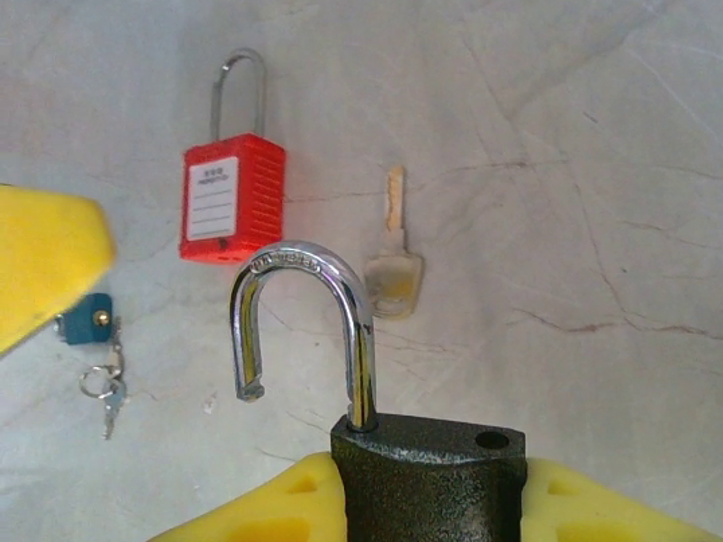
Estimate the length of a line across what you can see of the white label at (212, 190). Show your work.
Real size ≈ 3.0 cm
Edge pixels: (212, 162), (212, 237)
Size in the image = 237 - 162 = 75 px
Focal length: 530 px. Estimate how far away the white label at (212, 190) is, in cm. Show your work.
Distance from the camera = focal length * real size / size in the image = 530 * 3.0 / 75 = 21.2 cm
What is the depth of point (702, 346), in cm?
13.4
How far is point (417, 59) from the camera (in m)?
0.185
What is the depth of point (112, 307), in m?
0.264
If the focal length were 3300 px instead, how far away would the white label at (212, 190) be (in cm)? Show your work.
Distance from the camera = focal length * real size / size in the image = 3300 * 3.0 / 75 = 132.0 cm
